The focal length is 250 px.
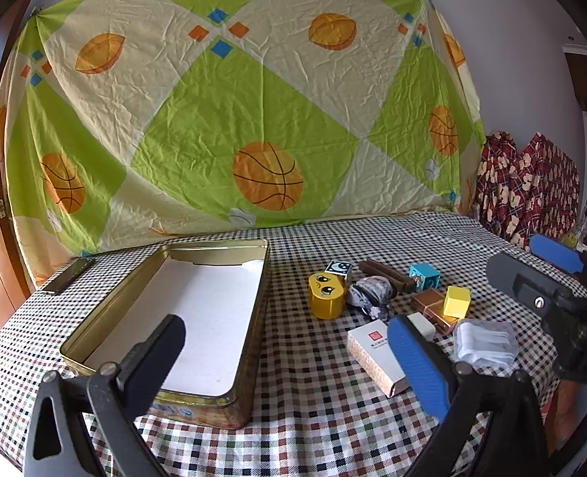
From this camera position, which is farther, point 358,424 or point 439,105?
point 439,105

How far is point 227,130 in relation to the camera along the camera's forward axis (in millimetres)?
457

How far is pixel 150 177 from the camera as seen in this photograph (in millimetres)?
456

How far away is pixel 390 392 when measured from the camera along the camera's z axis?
0.528ft

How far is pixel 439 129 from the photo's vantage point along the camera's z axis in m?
0.580

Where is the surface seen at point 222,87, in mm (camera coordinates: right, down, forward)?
(-144, -317, 422)

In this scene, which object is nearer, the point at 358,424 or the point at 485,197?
the point at 358,424

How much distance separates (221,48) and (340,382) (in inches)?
23.78

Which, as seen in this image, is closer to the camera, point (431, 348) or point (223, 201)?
point (431, 348)

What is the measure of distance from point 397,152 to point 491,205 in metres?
0.445

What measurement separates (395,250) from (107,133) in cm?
65.5

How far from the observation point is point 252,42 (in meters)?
0.400

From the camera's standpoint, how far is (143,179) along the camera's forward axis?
45.5 cm

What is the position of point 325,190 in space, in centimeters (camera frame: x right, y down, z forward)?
(7.5, -11.2, 56.2)

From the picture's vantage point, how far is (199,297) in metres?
0.313

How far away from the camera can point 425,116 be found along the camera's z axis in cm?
55.9

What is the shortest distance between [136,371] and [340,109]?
23.04 inches

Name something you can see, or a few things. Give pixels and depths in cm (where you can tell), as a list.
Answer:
- brown box (426, 303): 26.1 cm
- basketball-print sheet (253, 114): 46.0 cm
- open gold tin (217, 246): 39.4 cm
- dark flat phone-like slab (67, 275)
